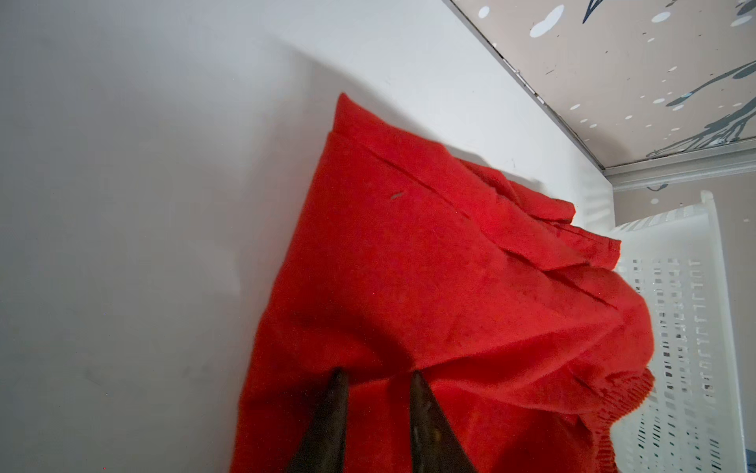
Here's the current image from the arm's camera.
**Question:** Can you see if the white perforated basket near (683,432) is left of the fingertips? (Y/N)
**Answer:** N

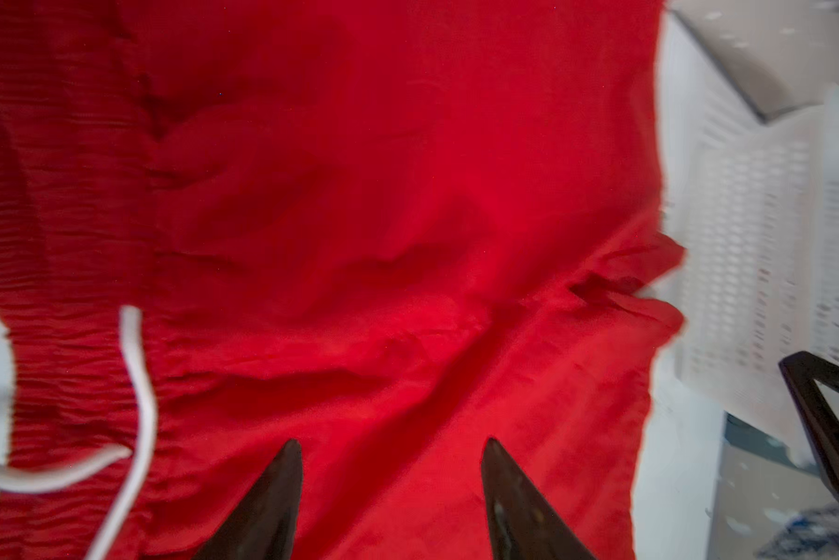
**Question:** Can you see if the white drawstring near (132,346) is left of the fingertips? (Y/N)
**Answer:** Y

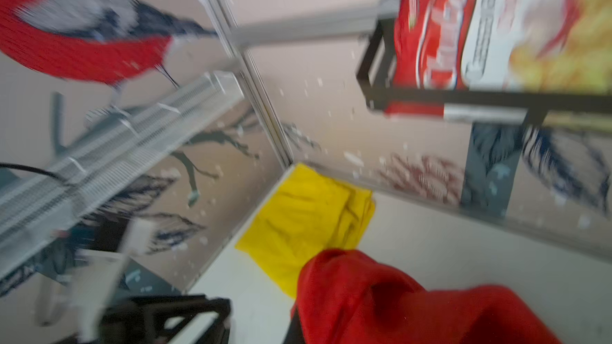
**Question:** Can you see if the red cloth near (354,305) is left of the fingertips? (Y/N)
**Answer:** N

